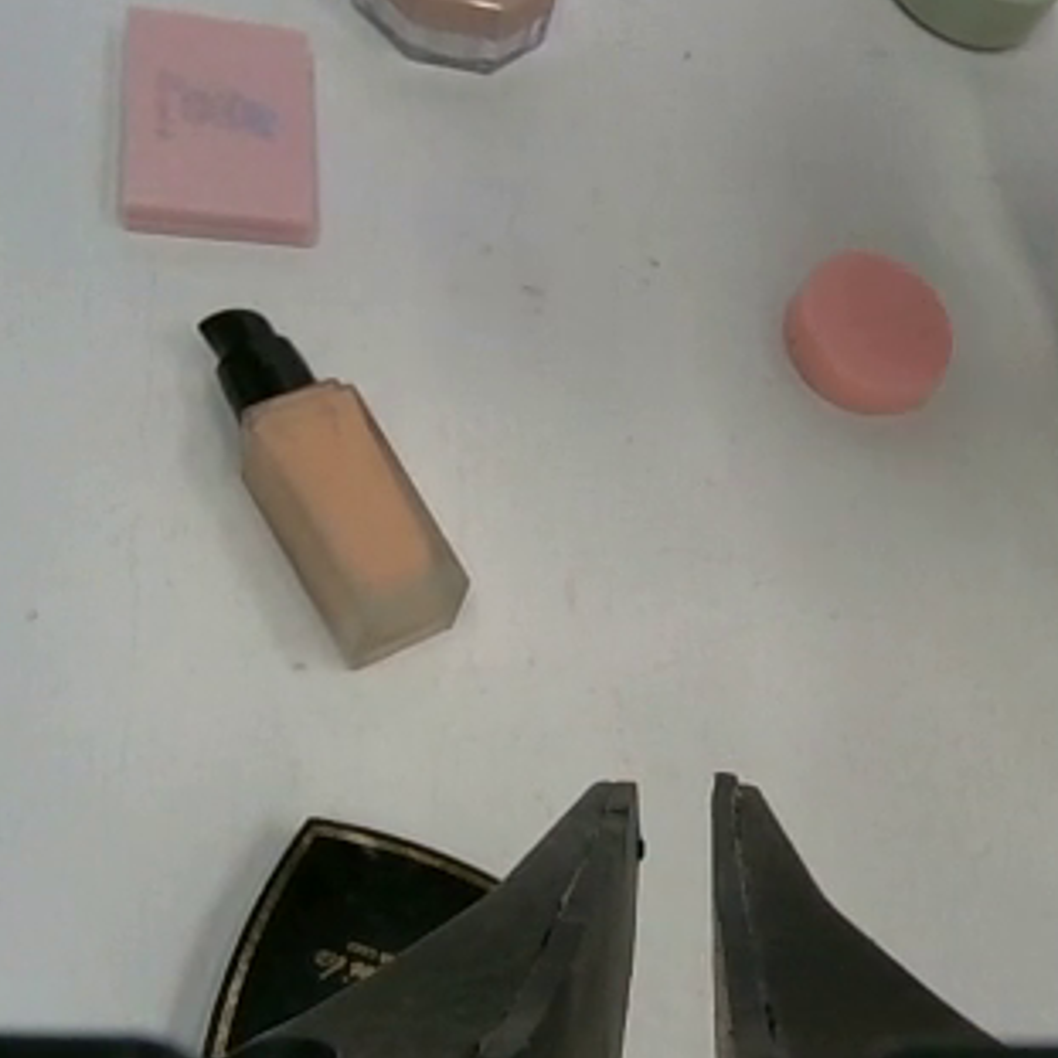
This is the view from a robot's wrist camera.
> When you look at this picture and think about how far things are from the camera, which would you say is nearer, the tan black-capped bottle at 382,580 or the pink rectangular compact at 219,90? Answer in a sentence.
Between the tan black-capped bottle at 382,580 and the pink rectangular compact at 219,90, the one more in the foreground is the tan black-capped bottle.
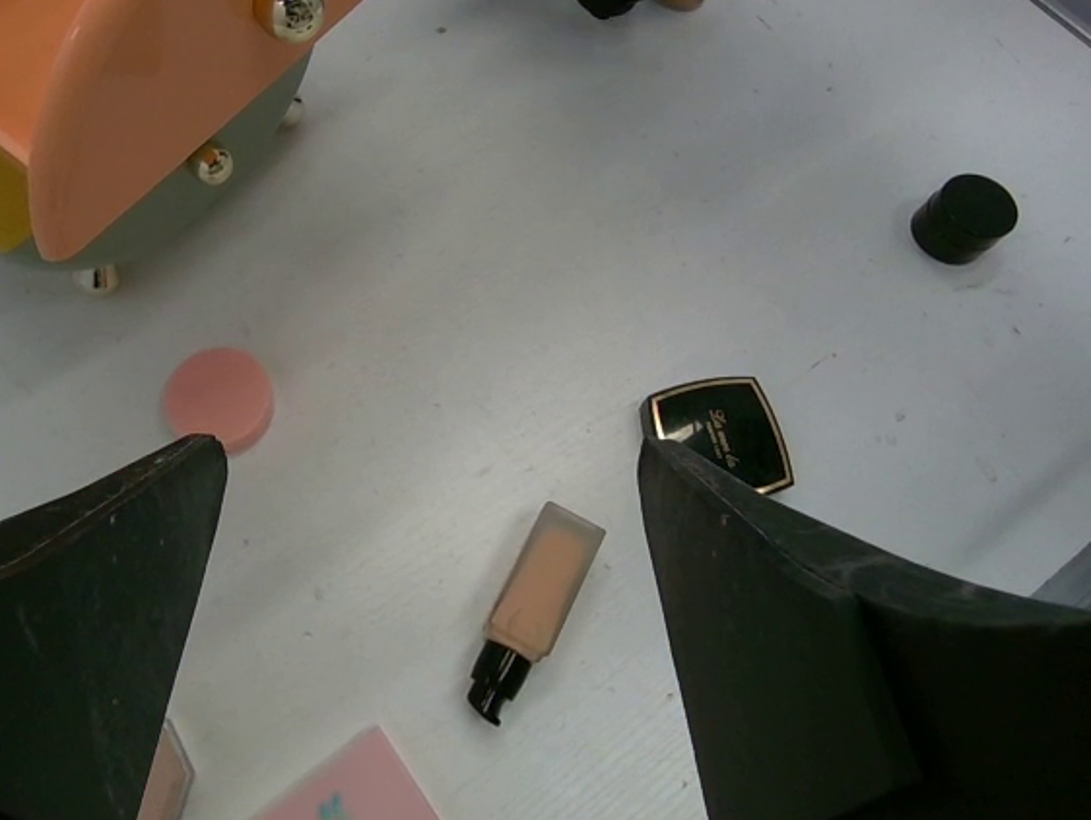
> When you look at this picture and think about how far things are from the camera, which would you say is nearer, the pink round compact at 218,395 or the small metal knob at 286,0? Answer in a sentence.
Between the pink round compact at 218,395 and the small metal knob at 286,0, the one more in the foreground is the small metal knob.
